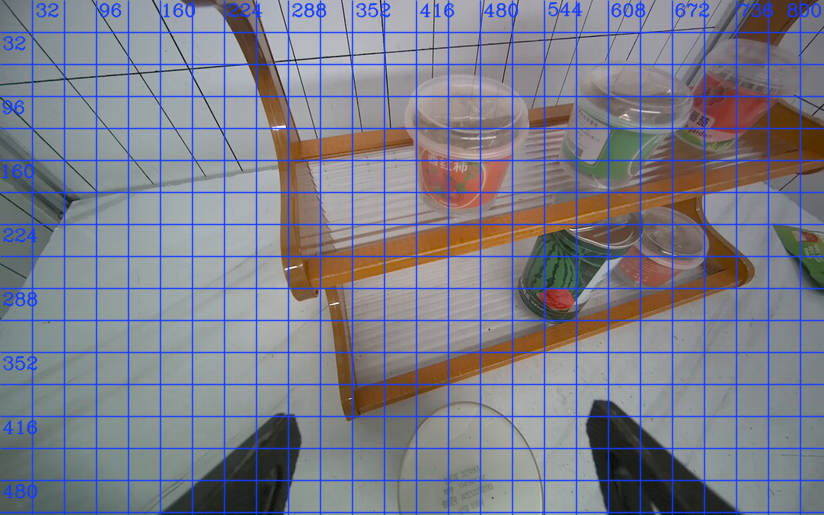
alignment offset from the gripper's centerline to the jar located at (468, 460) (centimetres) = 3 to the right / 9 down
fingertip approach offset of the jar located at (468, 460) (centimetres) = 4
